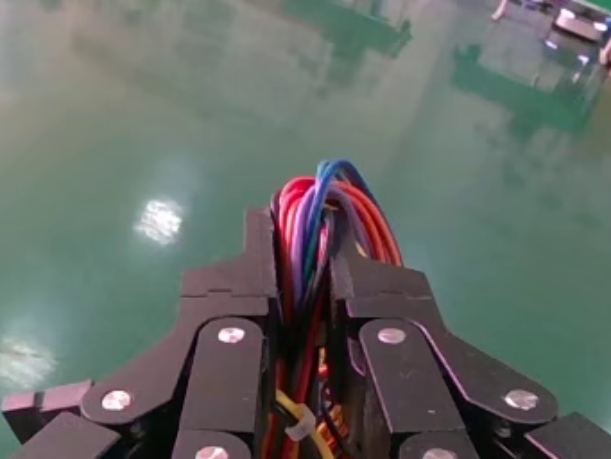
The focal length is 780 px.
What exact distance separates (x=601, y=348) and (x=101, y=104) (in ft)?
6.221

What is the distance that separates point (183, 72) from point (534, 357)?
1802 millimetres

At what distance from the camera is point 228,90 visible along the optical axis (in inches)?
128.92

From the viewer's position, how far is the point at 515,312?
2.631m

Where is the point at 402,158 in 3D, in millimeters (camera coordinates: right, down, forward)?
(403, -301, 3362)

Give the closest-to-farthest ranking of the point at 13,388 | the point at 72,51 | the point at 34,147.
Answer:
the point at 13,388, the point at 34,147, the point at 72,51

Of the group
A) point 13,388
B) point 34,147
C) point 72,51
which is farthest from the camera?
point 72,51

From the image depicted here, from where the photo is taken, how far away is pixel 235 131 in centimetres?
296.0

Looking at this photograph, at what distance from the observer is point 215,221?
2378 millimetres

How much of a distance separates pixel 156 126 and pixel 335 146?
78.9 cm

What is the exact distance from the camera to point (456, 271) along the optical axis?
2.727 metres

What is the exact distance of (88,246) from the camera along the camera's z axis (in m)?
2.047

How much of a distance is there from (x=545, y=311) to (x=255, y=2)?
2.607 m

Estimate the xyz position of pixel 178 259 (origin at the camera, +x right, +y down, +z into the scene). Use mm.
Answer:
(-354, 82, 2137)

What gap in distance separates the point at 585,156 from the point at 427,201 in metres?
1.425

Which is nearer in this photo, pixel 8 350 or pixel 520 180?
pixel 8 350

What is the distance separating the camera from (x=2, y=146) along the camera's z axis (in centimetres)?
231.9

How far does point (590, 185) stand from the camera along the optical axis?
382.9 centimetres

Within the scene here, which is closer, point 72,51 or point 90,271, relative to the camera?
point 90,271

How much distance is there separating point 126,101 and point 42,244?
1012 millimetres

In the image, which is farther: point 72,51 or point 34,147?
point 72,51

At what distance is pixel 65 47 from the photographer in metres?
3.092

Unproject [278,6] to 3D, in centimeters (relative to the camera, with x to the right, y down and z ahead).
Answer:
(-16.7, -131.4, 459.5)
